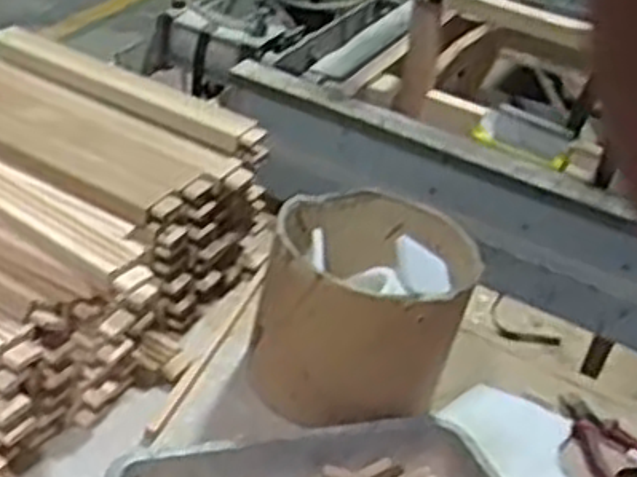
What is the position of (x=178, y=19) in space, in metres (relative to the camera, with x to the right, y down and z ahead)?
(-0.262, -0.399, 1.805)

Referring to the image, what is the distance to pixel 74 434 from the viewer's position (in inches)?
39.05

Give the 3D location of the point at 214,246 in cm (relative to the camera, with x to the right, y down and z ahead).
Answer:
(-13.0, 1.0, 120.4)

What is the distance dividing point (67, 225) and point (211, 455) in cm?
26.9

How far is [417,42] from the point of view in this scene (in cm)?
170.0

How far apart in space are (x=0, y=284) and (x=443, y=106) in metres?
0.975

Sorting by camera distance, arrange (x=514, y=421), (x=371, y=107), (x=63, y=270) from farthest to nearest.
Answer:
(x=371, y=107)
(x=514, y=421)
(x=63, y=270)

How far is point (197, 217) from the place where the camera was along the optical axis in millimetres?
1135

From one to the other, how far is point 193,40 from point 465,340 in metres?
0.860

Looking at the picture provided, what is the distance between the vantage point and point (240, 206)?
4.028 feet

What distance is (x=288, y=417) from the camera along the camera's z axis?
1071 mm

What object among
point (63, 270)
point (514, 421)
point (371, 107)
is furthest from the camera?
point (371, 107)

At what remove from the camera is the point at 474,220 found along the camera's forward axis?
1.626 m

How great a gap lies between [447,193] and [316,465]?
725 mm

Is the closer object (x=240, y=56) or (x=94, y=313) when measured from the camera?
(x=94, y=313)

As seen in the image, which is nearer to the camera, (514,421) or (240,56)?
(514,421)

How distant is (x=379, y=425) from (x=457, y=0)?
0.833m

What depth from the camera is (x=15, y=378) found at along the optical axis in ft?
2.855

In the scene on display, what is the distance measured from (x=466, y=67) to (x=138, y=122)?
0.753m

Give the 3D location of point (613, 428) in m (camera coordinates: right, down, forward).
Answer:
(0.323, 0.216, 1.185)

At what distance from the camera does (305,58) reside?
1.914 m

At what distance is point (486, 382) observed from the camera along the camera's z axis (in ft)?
3.949
